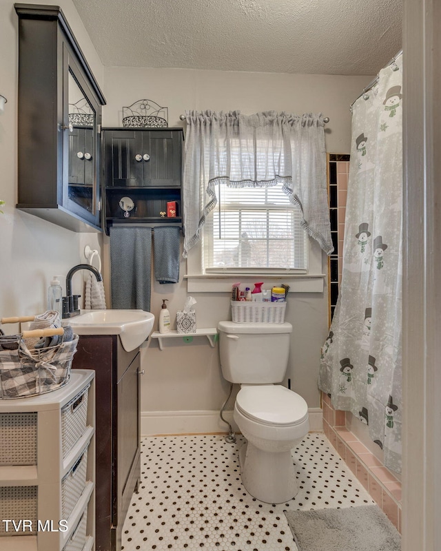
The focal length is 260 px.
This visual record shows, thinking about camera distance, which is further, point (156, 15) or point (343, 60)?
point (343, 60)

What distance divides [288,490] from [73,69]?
219 cm

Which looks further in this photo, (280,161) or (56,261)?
(280,161)

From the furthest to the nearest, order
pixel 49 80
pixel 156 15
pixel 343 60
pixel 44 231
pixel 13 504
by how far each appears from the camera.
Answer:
pixel 343 60, pixel 156 15, pixel 44 231, pixel 49 80, pixel 13 504

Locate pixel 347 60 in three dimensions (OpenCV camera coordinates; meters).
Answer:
(0.88, -1.49, 1.81)

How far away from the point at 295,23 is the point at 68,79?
1.33 meters

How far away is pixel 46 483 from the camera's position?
2.08 ft

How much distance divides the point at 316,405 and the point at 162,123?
2311 millimetres

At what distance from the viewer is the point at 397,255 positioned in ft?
4.09

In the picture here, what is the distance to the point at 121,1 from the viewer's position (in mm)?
1413

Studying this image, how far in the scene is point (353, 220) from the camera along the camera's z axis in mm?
1646

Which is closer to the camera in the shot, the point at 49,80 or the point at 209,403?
the point at 49,80

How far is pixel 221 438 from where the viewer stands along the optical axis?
1825 mm

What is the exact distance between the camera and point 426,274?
0.38m

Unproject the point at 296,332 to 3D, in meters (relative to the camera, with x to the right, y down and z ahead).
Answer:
(0.56, 0.42, 1.93)

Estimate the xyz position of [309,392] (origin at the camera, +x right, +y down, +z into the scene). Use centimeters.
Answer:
(66, 87, 195)

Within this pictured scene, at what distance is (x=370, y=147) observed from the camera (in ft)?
5.00

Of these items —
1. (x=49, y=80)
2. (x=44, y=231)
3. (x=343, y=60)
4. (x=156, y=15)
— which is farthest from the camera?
(x=343, y=60)

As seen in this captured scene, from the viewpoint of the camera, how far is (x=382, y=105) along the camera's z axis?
4.52 ft

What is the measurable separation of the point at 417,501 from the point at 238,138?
75.9 inches

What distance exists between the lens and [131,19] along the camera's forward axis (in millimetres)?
1507

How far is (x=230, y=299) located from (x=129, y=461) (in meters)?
1.09

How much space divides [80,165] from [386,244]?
5.01 ft
